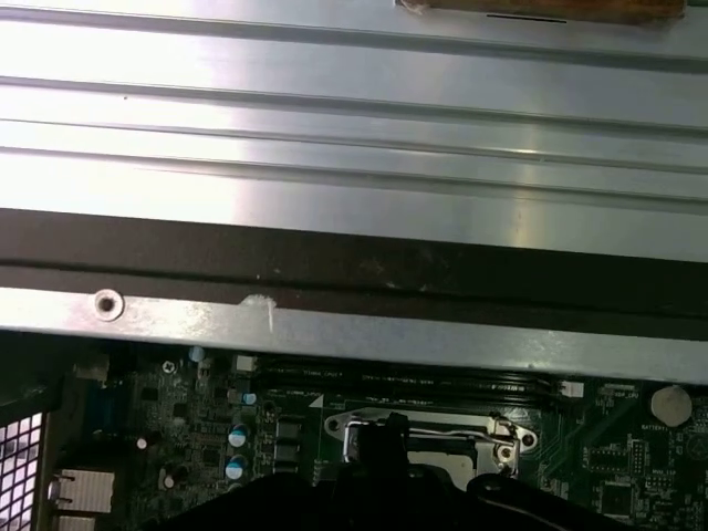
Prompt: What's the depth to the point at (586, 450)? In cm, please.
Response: 21.3

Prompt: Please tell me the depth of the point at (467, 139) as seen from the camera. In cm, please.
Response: 24.4

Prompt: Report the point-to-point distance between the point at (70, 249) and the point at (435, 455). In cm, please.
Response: 18.4

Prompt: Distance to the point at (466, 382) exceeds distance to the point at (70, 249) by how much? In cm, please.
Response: 14.6

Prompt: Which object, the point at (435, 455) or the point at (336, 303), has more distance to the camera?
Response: point at (435, 455)

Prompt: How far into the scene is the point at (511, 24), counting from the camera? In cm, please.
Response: 24.7

